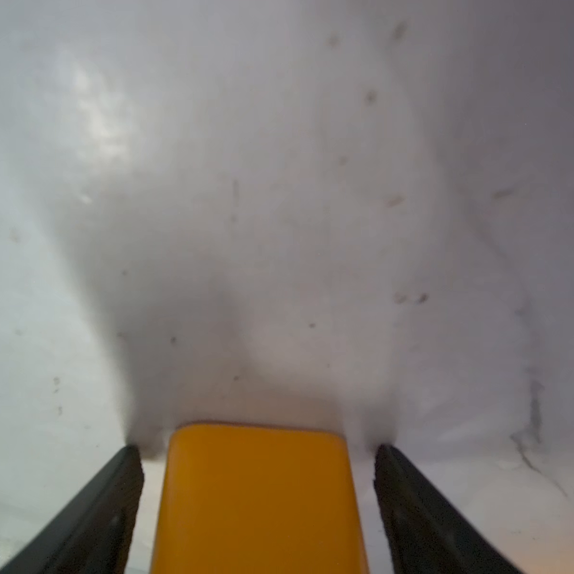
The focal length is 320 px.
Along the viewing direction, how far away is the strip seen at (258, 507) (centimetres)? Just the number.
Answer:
7.5
